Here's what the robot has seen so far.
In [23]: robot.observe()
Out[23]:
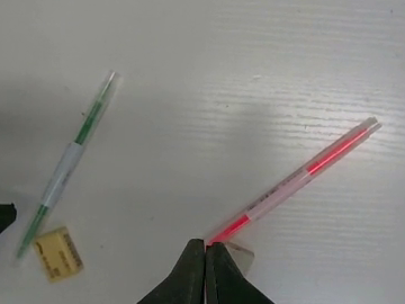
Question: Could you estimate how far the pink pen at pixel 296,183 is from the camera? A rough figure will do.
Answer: Around 28 cm.

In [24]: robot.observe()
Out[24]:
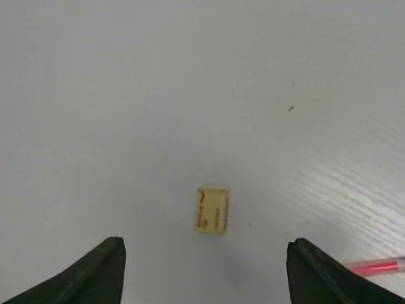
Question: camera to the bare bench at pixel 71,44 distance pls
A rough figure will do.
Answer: Around 39 cm.

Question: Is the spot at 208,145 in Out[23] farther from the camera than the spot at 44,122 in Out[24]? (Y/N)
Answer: N.

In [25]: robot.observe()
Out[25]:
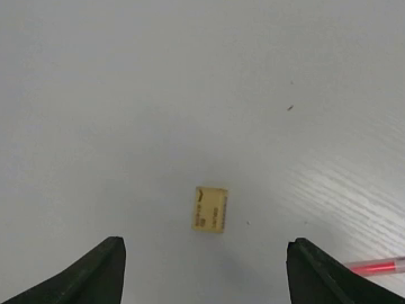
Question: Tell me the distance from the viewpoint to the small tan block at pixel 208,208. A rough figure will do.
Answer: Around 32 cm.

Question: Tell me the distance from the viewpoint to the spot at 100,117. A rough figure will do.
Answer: Around 37 cm.

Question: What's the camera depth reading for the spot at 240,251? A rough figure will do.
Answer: Around 32 cm.

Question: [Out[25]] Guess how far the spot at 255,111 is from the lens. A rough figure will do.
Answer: Around 33 cm.

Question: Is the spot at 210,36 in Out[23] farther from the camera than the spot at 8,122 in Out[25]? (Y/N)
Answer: N.

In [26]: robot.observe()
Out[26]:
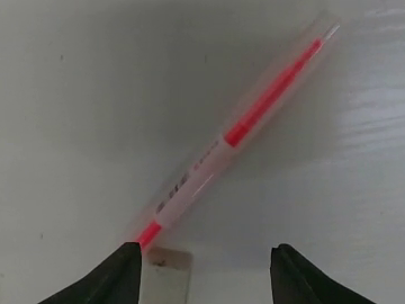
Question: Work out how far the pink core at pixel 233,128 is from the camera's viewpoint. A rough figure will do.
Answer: Around 16 cm.

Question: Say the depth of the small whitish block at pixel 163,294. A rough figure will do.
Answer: Around 20 cm.

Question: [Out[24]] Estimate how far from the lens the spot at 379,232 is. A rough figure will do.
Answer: Around 30 cm.

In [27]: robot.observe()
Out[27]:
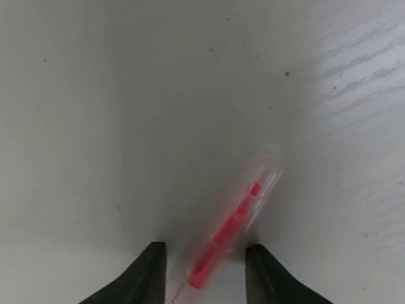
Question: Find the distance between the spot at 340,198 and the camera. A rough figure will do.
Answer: Around 13 cm.

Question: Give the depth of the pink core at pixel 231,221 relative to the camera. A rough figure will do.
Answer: Around 14 cm.

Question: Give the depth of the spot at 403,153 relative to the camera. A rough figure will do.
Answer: Around 12 cm.

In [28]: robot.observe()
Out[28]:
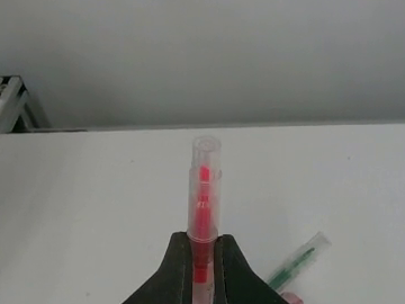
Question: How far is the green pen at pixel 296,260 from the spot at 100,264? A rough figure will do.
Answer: Around 15 cm.

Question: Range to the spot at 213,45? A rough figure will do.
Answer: Around 47 cm.

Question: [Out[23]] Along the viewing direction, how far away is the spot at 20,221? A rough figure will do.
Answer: Around 31 cm.

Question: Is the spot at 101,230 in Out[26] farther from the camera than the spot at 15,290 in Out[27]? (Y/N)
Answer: Y.

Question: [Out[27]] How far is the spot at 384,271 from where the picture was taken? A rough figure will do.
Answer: Around 15 cm.

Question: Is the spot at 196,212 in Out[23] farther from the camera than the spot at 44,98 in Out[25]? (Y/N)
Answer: N.

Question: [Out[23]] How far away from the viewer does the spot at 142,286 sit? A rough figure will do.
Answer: Around 30 cm.

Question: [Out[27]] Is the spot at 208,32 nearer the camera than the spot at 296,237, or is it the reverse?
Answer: The spot at 208,32.

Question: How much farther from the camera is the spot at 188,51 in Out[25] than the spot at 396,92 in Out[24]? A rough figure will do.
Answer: 5 cm.

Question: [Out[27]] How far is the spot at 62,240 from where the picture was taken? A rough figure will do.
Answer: Around 15 cm.

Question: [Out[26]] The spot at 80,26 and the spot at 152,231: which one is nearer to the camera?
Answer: The spot at 80,26.

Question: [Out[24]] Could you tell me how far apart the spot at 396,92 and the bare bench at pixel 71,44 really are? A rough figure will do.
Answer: Around 27 cm.

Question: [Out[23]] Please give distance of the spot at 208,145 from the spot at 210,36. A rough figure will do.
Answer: Around 7 cm.

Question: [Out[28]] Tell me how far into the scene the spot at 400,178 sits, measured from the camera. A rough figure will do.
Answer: Around 36 cm.

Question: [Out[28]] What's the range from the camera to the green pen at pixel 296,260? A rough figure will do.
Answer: Around 32 cm.

